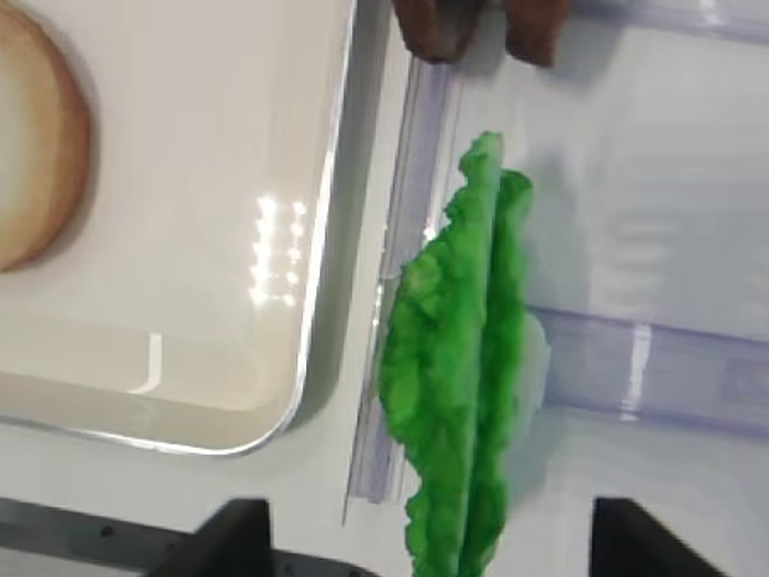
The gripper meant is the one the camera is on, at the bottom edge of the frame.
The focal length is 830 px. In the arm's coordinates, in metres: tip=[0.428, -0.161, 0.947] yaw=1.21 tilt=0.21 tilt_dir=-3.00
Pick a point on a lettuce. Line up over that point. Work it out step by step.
Lettuce: at (460, 383)
Spot straight below the gripper: (449, 469)
Offset right in the image ≈ 0.002 m
Offset up in the image ≈ 0.017 m
Image right, in the arm's axes = (cos(yaw), sin(yaw)) = (cos(1.21), sin(1.21)) = (0.353, 0.936)
Image up, in the arm's axes = (-sin(yaw), cos(yaw)) = (-0.936, 0.353)
Move = offset right · image right + offset up · image up = 0.002 · (0.353, 0.936) + 0.017 · (-0.936, 0.353) = (-0.015, 0.008) m
New position = tip + move = (0.428, -0.161) + (-0.015, 0.008) = (0.413, -0.153) m
Distance to move = √((-0.015)² + 0.008²) = 0.017 m
Lined up before the move (within 0.02 m)? 0.017 < 0.02, so yes
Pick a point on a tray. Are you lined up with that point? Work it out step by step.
Tray: at (223, 256)
Spot straight below the gripper: (449, 469)
Offset right in the image ≈ -0.088 m
Offset up in the image ≈ 0.035 m
Image right, in the arm's axes = (cos(yaw), sin(yaw)) = (cos(1.21), sin(1.21)) = (0.353, 0.936)
Image up, in the arm's axes = (-sin(yaw), cos(yaw)) = (-0.936, 0.353)
Move = offset right · image right + offset up · image up = -0.088 · (0.353, 0.936) + 0.035 · (-0.936, 0.353) = (-0.064, -0.070) m
New position = tip + move = (0.428, -0.161) + (-0.064, -0.070) = (0.364, -0.231) m
Distance to move = √((-0.064)² + (-0.070)²) = 0.095 m
Lined up (within 0.02 m)? 0.095 ≥ 0.02, so no
